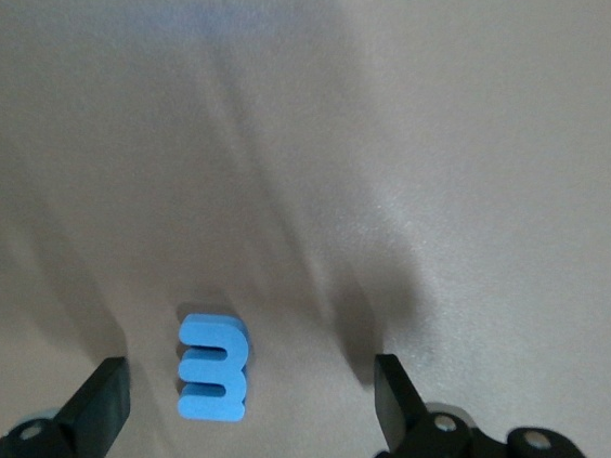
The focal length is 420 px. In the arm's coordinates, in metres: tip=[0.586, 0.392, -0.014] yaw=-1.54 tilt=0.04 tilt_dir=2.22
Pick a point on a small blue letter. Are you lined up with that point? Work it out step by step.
Small blue letter: at (213, 366)
Spot straight below the gripper: (252, 361)
Offset right in the image ≈ -0.012 m
Offset up in the image ≈ 0.007 m
Image right, in the arm's axes = (cos(yaw), sin(yaw)) = (cos(-1.54), sin(-1.54)) = (0.031, -1.000)
Image up, in the arm's axes = (-sin(yaw), cos(yaw)) = (1.000, 0.031)
Move = offset right · image right + offset up · image up = -0.012 · (0.031, -1.000) + 0.007 · (1.000, 0.031) = (0.007, 0.012) m
New position = tip + move = (0.586, 0.392) + (0.007, 0.012) = (0.593, 0.404) m
Length of the move = √(0.007² + 0.012²) = 0.014 m
Lined up (within 0.02 m)? 0.014 < 0.02, so yes
